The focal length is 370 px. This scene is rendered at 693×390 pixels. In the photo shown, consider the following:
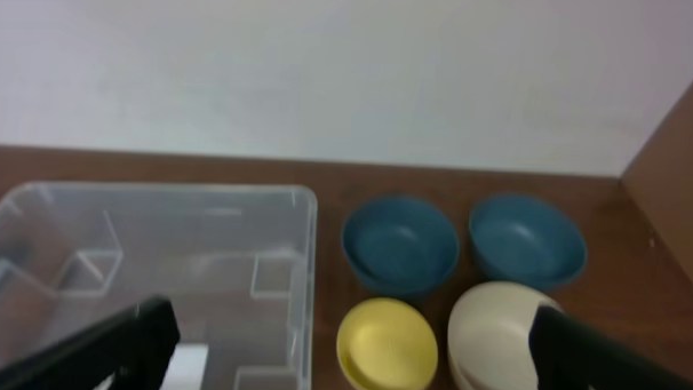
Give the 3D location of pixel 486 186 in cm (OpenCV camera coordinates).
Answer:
(27.0, -1.5, 71.4)

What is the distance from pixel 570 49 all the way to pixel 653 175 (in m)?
0.303

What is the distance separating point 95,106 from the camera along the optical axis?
0.653 meters

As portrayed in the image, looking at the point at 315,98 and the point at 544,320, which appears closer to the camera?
the point at 544,320

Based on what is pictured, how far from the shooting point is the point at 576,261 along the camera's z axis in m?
0.533

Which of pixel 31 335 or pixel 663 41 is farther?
pixel 663 41

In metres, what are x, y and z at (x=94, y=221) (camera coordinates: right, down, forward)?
(-0.348, 0.036, 0.509)

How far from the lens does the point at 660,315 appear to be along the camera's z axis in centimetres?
53.3

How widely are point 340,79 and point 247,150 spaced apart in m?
0.235

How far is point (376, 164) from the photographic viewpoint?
744 mm

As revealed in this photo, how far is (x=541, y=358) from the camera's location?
0.087 meters

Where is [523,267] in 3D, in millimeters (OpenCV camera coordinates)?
(279, 114, 583)

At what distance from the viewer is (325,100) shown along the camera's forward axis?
2.099ft

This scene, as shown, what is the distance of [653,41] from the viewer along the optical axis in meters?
0.561

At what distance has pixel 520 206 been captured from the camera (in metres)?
0.614

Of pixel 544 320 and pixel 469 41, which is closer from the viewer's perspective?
pixel 544 320

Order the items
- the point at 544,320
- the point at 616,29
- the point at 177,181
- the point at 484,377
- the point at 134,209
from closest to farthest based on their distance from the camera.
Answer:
the point at 544,320
the point at 484,377
the point at 134,209
the point at 616,29
the point at 177,181

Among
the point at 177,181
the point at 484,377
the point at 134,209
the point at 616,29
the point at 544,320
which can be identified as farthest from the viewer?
the point at 177,181

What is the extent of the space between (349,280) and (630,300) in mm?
424

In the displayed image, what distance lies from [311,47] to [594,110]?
501mm

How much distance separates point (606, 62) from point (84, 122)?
909mm

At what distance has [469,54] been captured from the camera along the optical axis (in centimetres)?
57.9

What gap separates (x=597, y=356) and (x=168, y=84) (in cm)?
68.1
